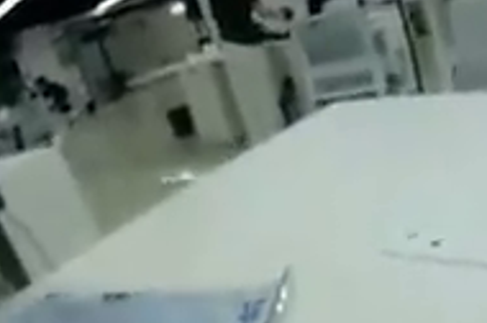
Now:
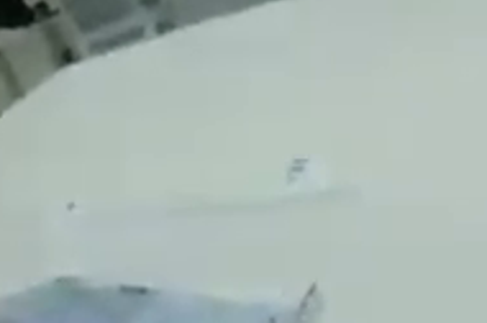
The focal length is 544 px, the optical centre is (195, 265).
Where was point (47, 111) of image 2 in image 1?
[343, 142]
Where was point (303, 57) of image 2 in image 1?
out of view
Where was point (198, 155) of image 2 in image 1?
out of view
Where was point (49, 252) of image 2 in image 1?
[433, 282]
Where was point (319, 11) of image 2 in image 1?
out of view
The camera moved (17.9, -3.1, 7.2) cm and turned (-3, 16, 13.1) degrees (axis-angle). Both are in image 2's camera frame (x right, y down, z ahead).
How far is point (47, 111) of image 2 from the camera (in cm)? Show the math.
Match in image 1: (343, 142)
Lens distortion: too large to triangulate
Depth by eye ≈ 81.6 cm
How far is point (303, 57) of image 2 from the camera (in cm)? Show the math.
Match in image 1: out of view, so can't triangulate
Depth by eye ≈ 52.1 cm
